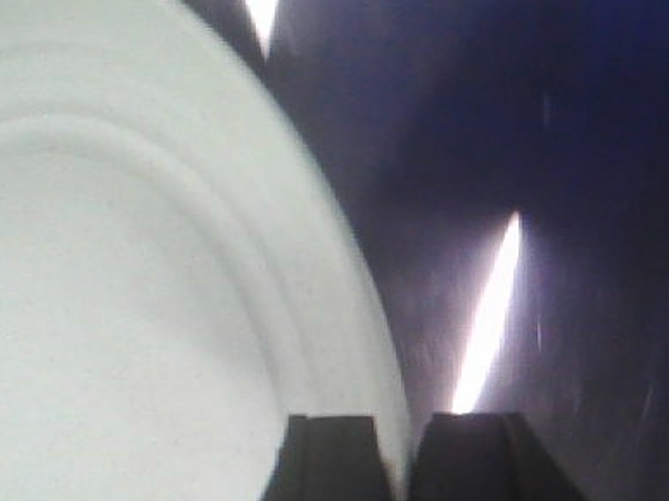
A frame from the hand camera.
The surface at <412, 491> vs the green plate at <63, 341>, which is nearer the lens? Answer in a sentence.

The surface at <412, 491> is closest.

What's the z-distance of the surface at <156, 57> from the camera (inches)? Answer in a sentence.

Its depth is about 6 in.

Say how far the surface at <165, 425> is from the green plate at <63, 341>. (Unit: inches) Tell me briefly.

Close to 1 in.

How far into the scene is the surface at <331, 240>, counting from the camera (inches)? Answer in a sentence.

It's roughly 5 in from the lens.

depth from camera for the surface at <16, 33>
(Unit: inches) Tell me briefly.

Roughly 6 in.

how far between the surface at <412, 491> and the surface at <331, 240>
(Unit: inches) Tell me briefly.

~2 in

